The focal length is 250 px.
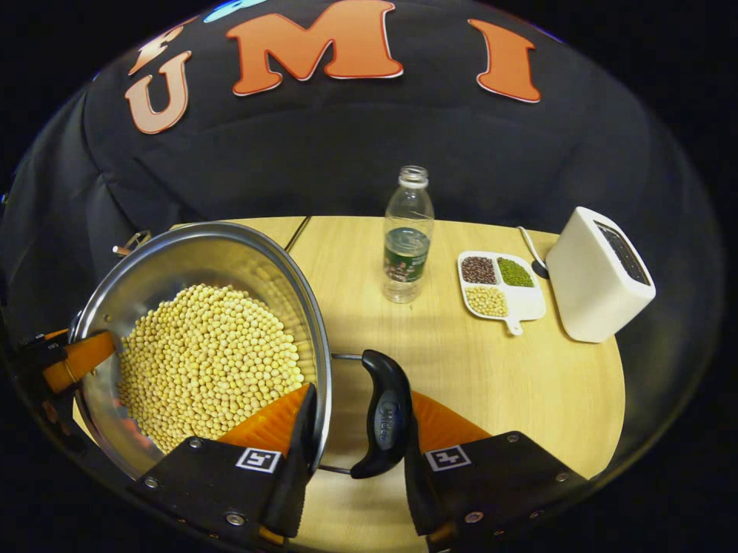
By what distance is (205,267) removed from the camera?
201 mm

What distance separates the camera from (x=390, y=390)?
11.4 cm

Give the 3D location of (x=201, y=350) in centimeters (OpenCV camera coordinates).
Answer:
(-14.3, 6.9, 17.4)

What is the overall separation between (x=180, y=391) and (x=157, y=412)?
4.1 centimetres

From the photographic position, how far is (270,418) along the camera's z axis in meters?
0.090

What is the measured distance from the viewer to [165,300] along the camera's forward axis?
0.659ft

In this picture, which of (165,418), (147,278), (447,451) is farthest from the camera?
(147,278)

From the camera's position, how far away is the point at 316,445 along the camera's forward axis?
3.46 inches

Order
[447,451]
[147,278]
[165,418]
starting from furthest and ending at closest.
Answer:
[147,278] > [165,418] > [447,451]

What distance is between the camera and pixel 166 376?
0.502 ft

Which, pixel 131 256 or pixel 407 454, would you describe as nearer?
pixel 407 454

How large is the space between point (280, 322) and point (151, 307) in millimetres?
160

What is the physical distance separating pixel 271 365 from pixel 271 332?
0.103ft

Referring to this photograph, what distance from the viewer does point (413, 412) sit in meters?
0.104

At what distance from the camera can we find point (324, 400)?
0.337 feet

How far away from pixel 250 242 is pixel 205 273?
8.0cm

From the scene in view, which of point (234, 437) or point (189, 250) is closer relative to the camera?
point (234, 437)

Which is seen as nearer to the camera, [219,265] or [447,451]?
[447,451]

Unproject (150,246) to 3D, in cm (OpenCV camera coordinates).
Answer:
(-20.7, -4.0, 17.4)

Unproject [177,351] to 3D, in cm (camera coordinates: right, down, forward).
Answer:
(-17.1, 7.3, 16.9)

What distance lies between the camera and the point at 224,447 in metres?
0.057

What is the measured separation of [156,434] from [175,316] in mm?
138

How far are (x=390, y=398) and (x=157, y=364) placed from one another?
214 millimetres
